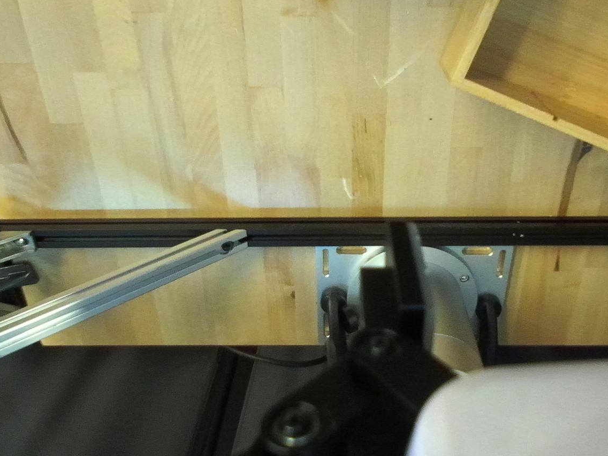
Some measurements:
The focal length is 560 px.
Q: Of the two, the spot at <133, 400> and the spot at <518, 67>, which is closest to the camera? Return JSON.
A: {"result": "spot at <518, 67>"}
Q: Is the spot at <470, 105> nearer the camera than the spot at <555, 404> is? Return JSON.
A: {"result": false}
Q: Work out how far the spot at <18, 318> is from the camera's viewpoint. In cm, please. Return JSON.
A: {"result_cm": 41.5}
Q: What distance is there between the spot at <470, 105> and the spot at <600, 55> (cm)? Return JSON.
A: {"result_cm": 10.4}
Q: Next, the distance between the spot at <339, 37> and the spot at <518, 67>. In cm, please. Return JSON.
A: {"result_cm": 14.3}
